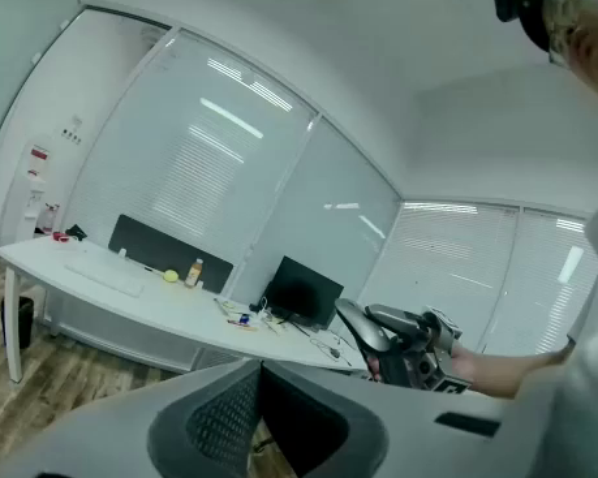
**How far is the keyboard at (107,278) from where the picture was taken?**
0.54 metres

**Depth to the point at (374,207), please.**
1.72 metres

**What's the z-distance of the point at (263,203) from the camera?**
1.24 metres

